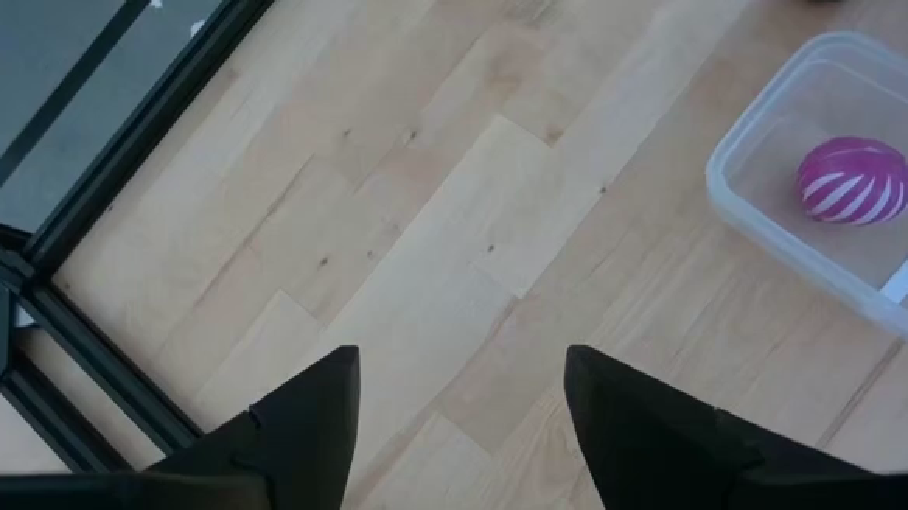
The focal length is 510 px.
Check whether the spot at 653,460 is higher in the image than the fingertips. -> No.
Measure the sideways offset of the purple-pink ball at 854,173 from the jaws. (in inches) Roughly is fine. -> Right: 9 in.
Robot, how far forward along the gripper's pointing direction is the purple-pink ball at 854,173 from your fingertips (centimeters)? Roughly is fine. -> About 18 cm.
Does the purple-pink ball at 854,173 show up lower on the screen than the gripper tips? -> No.
